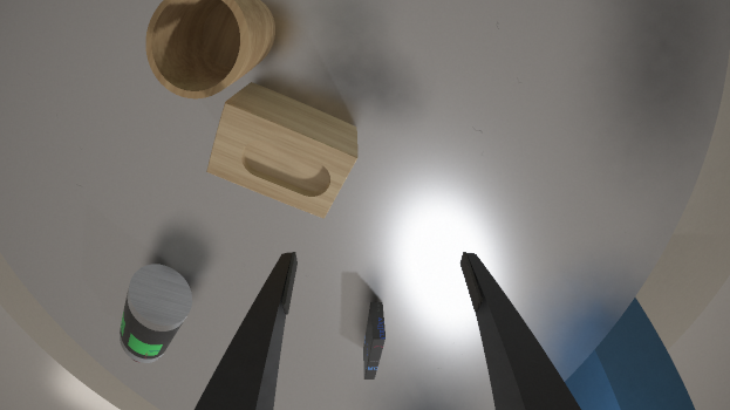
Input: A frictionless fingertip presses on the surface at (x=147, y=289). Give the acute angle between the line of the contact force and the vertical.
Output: Approx. 90°
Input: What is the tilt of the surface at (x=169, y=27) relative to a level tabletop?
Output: Approx. 89°
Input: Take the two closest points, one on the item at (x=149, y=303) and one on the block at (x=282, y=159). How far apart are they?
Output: Approx. 15.2 cm
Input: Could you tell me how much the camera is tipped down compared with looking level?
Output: Approx. 55°
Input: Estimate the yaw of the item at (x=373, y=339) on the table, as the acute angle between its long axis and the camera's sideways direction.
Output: Approx. 86°
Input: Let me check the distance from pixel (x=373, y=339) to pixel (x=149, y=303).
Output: Approx. 19.1 cm
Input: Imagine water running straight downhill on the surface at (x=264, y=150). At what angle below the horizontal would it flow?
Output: Approx. 0°
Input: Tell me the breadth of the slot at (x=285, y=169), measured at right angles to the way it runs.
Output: Approx. 2.0 cm
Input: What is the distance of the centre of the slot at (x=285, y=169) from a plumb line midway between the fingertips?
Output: Approx. 4.6 cm
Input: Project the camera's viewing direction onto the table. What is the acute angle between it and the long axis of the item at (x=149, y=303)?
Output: Approx. 43°
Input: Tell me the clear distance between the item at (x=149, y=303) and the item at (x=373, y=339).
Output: Approx. 16.0 cm
